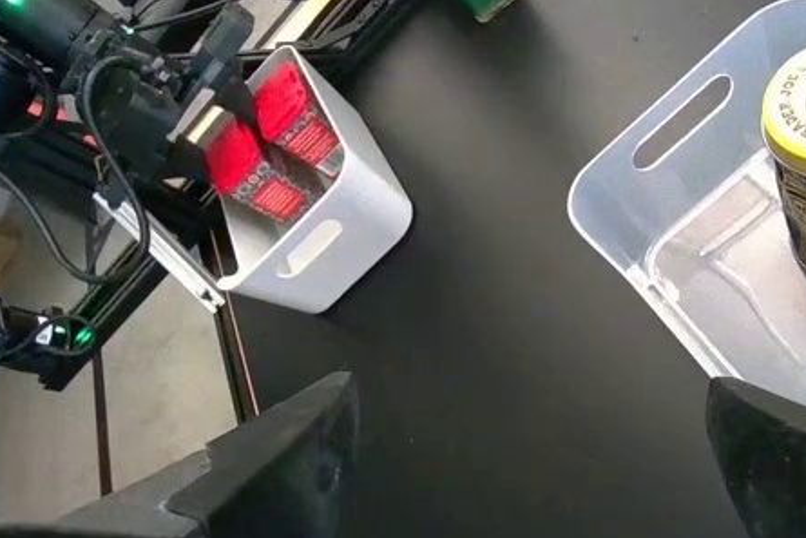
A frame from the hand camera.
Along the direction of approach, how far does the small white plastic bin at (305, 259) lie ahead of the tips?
0.294 metres.
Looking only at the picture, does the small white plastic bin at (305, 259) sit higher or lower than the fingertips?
Higher.
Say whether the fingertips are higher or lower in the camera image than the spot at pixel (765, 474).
Higher.
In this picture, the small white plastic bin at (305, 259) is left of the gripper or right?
Left.
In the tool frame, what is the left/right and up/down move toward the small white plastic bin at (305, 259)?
Left by 0.132 metres, down by 0.062 metres.
